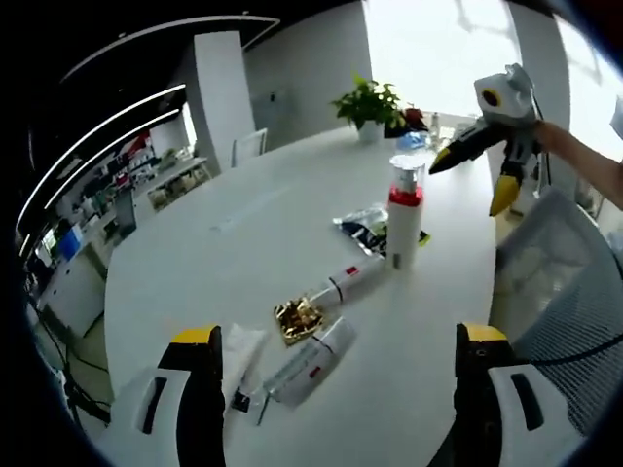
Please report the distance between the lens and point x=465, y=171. Looks like 57.6 cm.
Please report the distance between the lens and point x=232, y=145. Looks like 224.9 cm.
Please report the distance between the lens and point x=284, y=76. Looks like 215.9 cm.
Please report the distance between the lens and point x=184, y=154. Looks like 311.6 cm.
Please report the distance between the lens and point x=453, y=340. Looks like 19.4 cm.
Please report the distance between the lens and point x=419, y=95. Looks like 163.8 cm.
